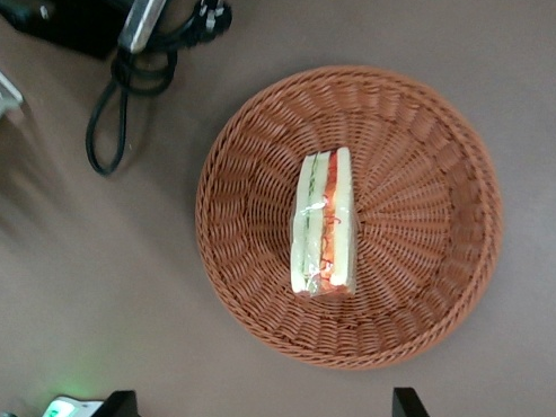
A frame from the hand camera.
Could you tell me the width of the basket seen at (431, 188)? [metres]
0.289 m

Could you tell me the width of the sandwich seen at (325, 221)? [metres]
0.056 m

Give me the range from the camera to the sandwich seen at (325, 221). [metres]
0.383 m

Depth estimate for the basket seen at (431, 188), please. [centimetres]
43.6 cm

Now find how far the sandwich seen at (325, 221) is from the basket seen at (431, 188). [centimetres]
12.4 cm

